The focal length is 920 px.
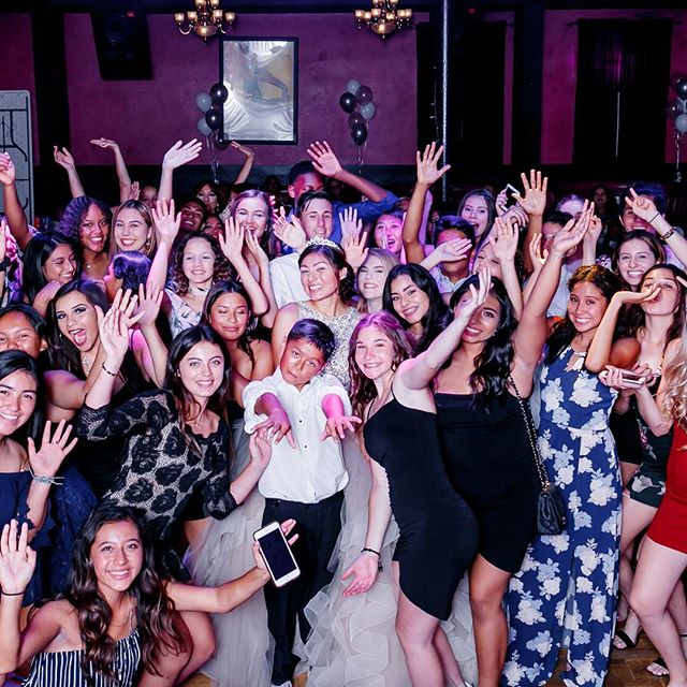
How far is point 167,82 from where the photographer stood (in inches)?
500

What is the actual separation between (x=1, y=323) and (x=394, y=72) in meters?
10.2

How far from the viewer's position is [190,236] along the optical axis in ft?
13.7

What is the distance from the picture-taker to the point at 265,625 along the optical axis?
3.53m

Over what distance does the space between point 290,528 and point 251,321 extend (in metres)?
1.21

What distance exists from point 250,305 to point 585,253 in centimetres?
153

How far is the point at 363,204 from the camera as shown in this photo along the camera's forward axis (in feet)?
17.9

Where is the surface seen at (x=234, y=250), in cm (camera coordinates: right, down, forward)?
(-48, -41, 409)

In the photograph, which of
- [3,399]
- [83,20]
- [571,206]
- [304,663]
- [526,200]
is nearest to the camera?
[3,399]

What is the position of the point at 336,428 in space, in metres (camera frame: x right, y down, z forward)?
(-0.02, 0.30, 3.18)

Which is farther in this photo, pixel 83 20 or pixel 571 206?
pixel 83 20

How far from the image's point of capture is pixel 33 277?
430cm

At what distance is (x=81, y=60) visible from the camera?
12.6 m

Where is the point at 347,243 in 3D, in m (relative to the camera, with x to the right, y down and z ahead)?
(0.02, -0.45, 4.13)

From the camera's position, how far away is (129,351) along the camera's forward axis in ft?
12.2

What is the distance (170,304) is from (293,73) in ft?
31.3

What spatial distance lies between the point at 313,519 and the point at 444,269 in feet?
5.25

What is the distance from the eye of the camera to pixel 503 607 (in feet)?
11.7

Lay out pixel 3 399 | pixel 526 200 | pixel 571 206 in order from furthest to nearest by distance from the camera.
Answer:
pixel 571 206
pixel 526 200
pixel 3 399

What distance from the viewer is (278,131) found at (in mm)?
13047

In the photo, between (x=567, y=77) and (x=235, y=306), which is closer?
(x=235, y=306)

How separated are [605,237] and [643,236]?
2440 mm

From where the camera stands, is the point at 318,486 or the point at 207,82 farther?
the point at 207,82
